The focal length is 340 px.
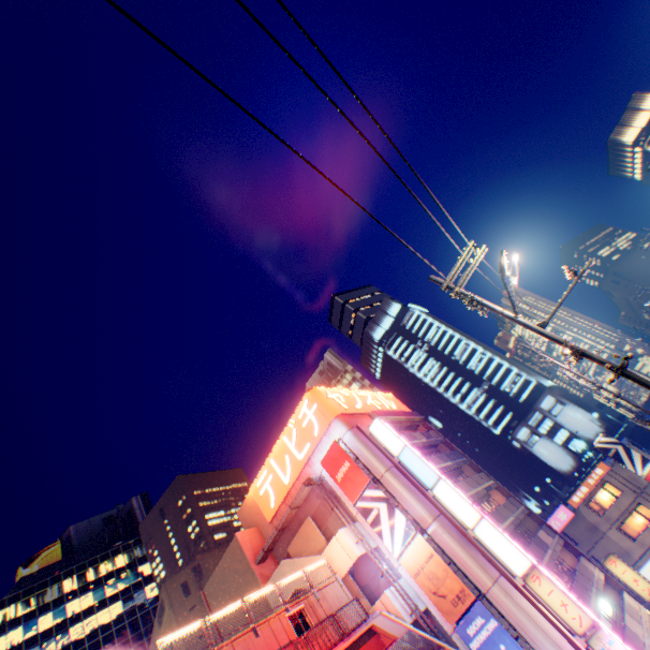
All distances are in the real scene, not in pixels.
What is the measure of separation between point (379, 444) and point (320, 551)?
9.51 m

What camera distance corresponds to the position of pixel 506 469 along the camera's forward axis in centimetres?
6705

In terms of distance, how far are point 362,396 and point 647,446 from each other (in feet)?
236

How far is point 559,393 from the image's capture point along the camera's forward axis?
211 feet

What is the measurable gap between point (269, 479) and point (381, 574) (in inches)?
555

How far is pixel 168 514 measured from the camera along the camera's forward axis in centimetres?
5866

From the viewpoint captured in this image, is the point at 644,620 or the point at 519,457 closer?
the point at 644,620

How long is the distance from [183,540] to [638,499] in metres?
61.2

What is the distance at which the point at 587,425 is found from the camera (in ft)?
200

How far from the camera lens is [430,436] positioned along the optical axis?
123 ft

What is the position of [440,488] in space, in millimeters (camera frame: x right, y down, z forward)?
(8475, 12174, 25246)

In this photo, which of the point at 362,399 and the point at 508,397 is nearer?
the point at 362,399

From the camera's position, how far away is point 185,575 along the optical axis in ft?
170

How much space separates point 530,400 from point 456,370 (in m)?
15.1

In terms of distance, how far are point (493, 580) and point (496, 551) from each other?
189cm

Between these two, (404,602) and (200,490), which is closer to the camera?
(404,602)

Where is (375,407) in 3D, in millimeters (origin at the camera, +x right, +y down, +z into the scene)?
(5449, 8997, 36769)

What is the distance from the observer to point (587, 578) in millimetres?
26234

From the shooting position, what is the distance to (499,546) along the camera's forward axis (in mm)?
22279

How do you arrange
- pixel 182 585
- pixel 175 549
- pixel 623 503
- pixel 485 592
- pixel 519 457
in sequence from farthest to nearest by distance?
pixel 519 457 → pixel 175 549 → pixel 182 585 → pixel 623 503 → pixel 485 592

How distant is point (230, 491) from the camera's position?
5968cm

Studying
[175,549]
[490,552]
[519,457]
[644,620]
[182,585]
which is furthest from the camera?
[519,457]

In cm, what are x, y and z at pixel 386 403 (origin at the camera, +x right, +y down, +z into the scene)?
(713, 934, 3973)
